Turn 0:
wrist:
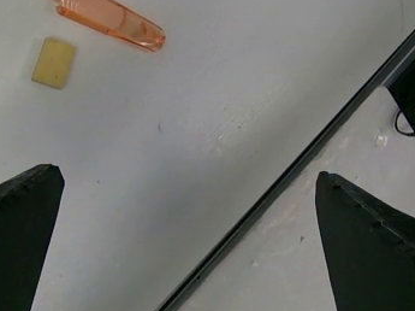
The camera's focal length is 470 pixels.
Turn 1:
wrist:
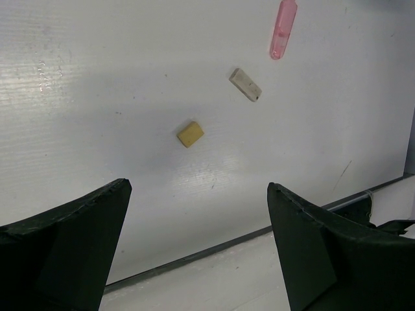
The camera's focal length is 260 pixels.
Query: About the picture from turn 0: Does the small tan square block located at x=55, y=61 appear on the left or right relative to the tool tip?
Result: Left
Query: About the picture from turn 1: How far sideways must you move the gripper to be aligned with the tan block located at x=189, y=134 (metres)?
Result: Left: 0.020 m
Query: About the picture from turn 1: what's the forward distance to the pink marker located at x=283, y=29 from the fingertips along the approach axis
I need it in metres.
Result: Approx. 0.306 m
